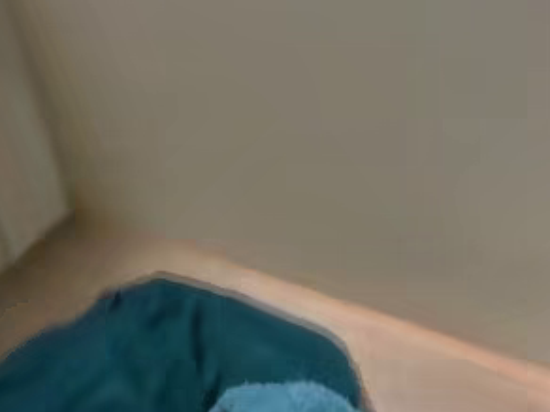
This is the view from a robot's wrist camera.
Q1. The spot at (x=469, y=315) is how far from the camera in millimeters? Just the number.
A1. 638

Q2. More than 700 mm between the camera and the spot at (x=332, y=23)? (Y/N)
A2. N.

Q3. How far back from the lens is the spot at (x=138, y=40) in millimeters? Just the number.
A3. 616

Q4. How much extra distance from the camera does the spot at (x=172, y=126) have compared with the spot at (x=533, y=157) in millimeters? Just the number.
A4. 178

Q5. How far does the spot at (x=533, y=157) sit from the spot at (x=343, y=360) in millimeters? Just the number.
A5. 264

Q6. In three-dimensional space, how far apart are the spot at (x=471, y=318) and the spot at (x=332, y=23) in millimeters? Just the number.
A6. 343

